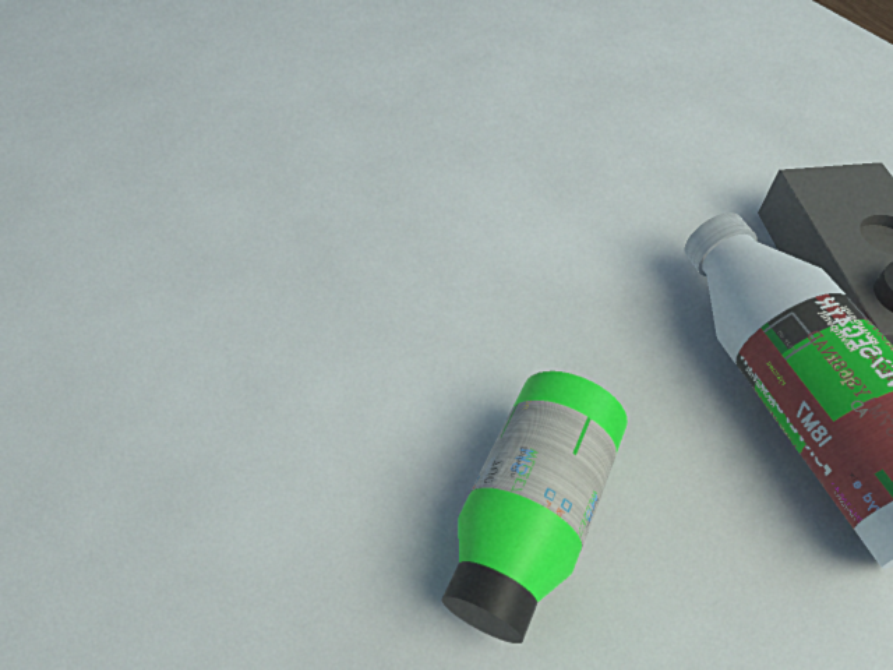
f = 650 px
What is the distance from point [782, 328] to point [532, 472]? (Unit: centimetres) 12.2 cm
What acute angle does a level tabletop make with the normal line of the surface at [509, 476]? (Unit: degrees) 65°
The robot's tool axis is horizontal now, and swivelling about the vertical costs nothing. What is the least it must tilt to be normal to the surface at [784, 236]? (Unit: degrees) 0°
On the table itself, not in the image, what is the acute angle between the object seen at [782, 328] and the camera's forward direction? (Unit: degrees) 17°
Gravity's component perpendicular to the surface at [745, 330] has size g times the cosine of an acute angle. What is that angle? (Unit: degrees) 70°
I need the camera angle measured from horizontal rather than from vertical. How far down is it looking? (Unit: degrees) 53°
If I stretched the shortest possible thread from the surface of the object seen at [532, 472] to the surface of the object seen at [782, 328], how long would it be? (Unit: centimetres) 6.1 cm
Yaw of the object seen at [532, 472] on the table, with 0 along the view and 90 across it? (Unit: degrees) 27°
